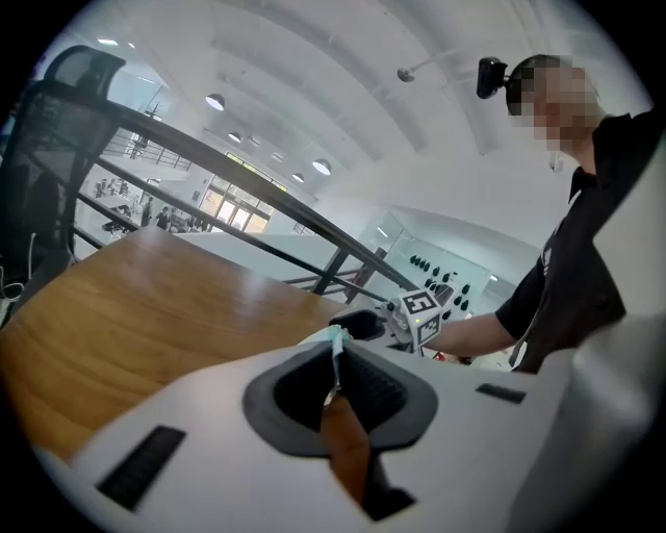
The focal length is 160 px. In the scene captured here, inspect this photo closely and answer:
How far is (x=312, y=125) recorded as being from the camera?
3.754 metres

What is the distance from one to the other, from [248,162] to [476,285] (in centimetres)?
877.1

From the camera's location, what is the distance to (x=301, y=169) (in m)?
5.735

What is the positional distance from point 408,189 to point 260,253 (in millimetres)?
2955

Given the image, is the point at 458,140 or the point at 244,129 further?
the point at 244,129

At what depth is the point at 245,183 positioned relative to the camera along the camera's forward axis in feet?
1.596

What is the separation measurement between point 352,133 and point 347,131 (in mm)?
153

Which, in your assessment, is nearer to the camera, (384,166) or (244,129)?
(384,166)

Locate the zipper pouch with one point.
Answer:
[333, 341]

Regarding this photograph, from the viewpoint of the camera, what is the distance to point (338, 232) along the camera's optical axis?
737mm

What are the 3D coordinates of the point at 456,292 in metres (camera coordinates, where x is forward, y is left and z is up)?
(3.114, -2.879, -0.670)

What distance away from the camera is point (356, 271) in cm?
285.1

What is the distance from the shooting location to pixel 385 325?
0.276 metres

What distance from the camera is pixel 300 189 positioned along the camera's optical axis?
21.445ft

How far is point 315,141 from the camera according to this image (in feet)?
14.304

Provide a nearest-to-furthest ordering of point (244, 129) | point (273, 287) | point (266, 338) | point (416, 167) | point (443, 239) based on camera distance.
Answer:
1. point (266, 338)
2. point (273, 287)
3. point (416, 167)
4. point (443, 239)
5. point (244, 129)

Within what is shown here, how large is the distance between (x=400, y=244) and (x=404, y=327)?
4860 mm

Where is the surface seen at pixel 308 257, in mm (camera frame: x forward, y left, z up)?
(2377, 390, 92)
